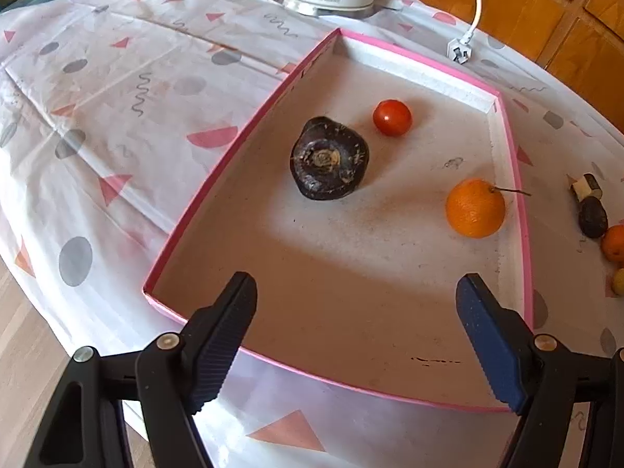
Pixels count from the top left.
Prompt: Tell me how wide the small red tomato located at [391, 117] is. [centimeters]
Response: 3.0 cm

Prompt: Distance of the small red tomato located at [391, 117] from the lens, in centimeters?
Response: 23.4 cm

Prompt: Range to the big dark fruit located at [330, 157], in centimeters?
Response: 18.4 cm

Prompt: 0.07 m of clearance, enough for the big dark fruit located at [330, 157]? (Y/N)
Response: Y

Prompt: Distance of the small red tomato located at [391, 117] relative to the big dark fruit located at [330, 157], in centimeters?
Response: 7.4 cm

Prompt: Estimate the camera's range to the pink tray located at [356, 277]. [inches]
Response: 6.7 in

